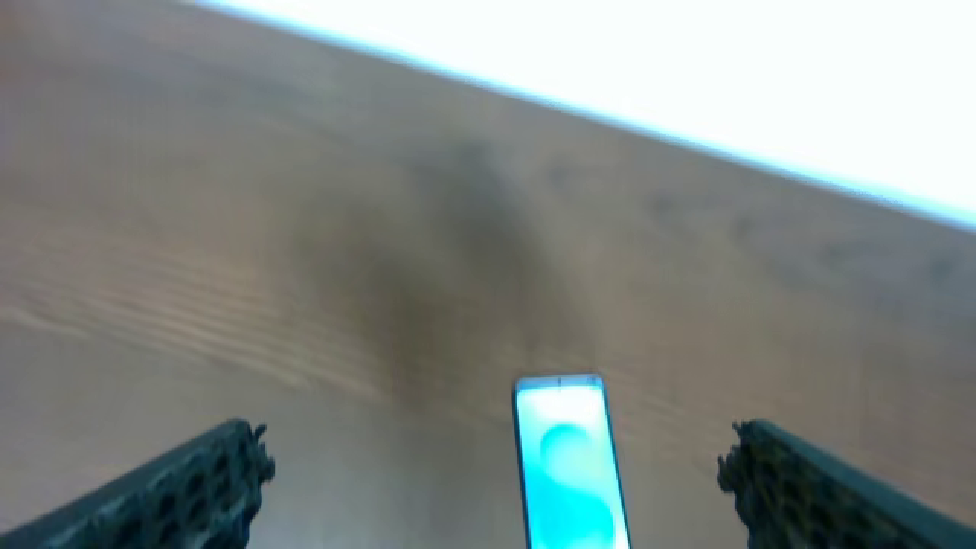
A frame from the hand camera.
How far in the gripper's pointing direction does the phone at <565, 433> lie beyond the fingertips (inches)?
8.5 in.
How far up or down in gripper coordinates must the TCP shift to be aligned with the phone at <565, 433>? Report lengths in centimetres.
Down 20.3 cm.
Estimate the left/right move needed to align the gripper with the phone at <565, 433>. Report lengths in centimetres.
Right 5.6 cm.
